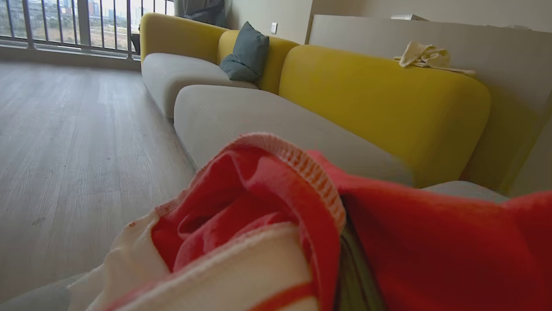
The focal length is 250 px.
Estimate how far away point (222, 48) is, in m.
2.162
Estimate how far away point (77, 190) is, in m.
0.873
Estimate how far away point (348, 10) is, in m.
1.833
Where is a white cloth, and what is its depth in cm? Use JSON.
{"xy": [422, 55], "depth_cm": 95.1}
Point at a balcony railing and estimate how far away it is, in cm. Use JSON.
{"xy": [64, 4], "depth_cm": 230.6}
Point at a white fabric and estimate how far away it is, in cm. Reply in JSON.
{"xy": [171, 72], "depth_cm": 141.6}
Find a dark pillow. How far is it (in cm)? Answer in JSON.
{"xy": [244, 63], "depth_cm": 155.9}
